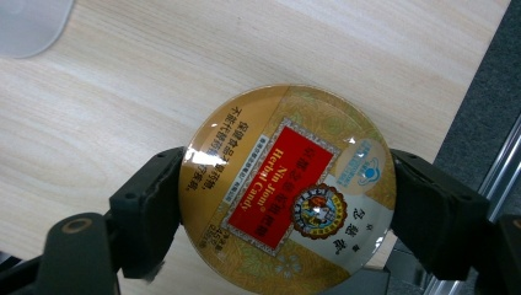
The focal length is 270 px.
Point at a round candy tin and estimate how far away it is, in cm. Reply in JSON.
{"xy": [288, 182], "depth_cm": 7.3}
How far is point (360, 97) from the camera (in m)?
0.148
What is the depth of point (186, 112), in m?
0.147
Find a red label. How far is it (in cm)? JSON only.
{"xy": [297, 160], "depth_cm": 7.2}
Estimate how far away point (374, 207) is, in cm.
7.4
